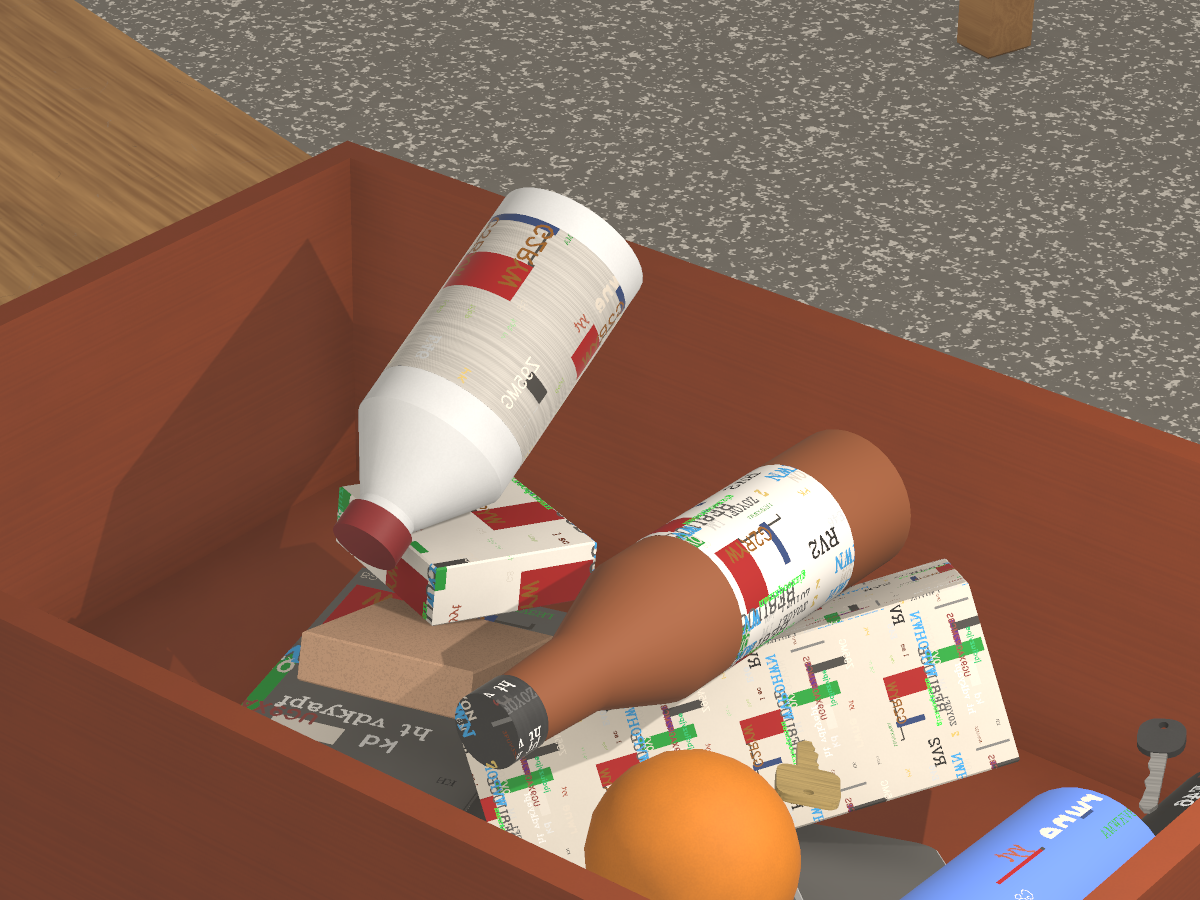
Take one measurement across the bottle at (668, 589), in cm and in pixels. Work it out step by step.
Actual size ≈ 5.9 cm
Endpoints: (638, 541), (721, 673)
Size in pixels = √((721 − 638)² + (673 − 541)²) = 156 px
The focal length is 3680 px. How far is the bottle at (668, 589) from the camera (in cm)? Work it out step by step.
Distance from the camera = focal length × actual size ÷ size in pixels = 3680 × 5.9 ÷ 156 = 139.2 cm
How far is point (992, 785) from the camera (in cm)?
156.4
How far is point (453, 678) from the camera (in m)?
1.45
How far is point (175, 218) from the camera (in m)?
2.04
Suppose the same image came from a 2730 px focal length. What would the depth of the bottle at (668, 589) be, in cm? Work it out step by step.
Distance from the camera = focal length × actual size ÷ size in pixels = 2730 × 5.9 ÷ 156 = 103.3 cm
